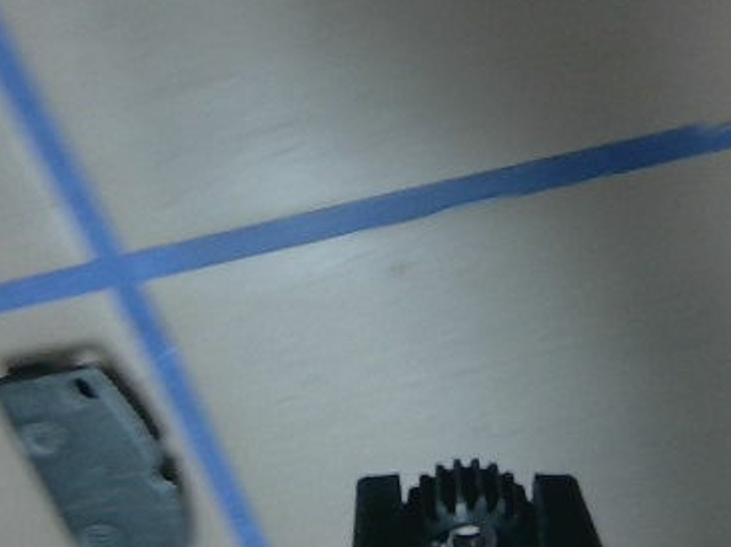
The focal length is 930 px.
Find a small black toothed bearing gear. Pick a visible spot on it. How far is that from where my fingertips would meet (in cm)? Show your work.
Where the fingertips would meet: pixel (466, 533), depth: about 16.0 cm
Small black toothed bearing gear: pixel (466, 516), depth: about 14.2 cm
Ahead = object depth - fingertip depth = 14.2 - 16.0 = -1.8 cm
Right of the fingertips: about -0.1 cm
Down from the fingertips: about -0.9 cm
Straight-line distance = sqrt(ahead^2 + right^2 + down^2) = sqrt((-1.8)^2 + (-0.1)^2 + (-0.9)^2) = 2.0 cm
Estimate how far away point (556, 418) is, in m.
0.299
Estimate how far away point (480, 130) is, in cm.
25.4
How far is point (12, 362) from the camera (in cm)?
28.5
